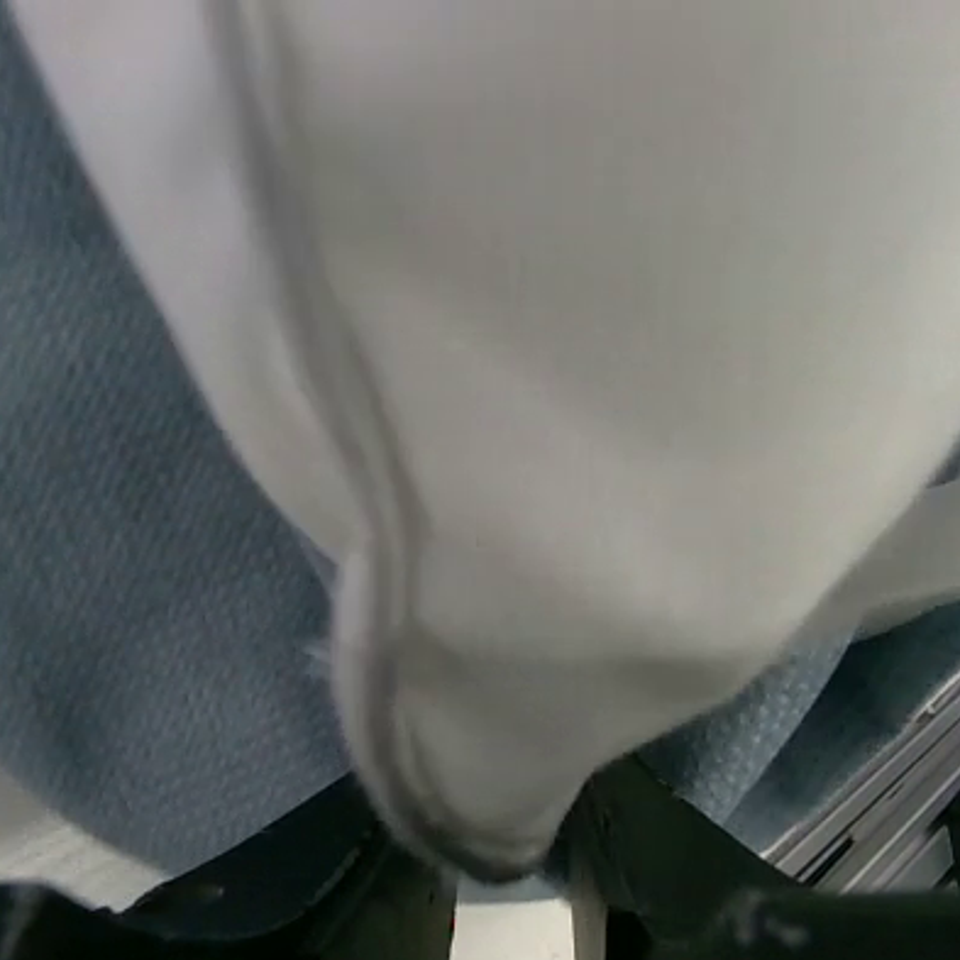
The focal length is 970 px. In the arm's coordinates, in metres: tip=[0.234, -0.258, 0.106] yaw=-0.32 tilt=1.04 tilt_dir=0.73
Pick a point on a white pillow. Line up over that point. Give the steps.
White pillow: pixel (702, 367)
Going straight down, the gripper lands at: (279, 651)
Gap right in the image ~ 0.005 m
Gap up in the image ~ 0.047 m
Image right, in the arm's axes = (cos(yaw), sin(yaw)) = (cos(-0.32), sin(-0.32)) = (0.949, -0.315)
Image up, in the arm's axes = (-sin(yaw), cos(yaw)) = (0.315, 0.949)
Move = gap right * image right + gap up * image up = 0.005 * (0.949, -0.315) + 0.047 * (0.315, 0.949) = (0.020, 0.043) m
New position = tip + move = (0.234, -0.258) + (0.020, 0.043) = (0.254, -0.215) m
Length of the move = sqrt(0.020**2 + 0.043**2) = 0.047 m
Lined up to begin with (within 0.02 m)? 0.047 >= 0.02, so no
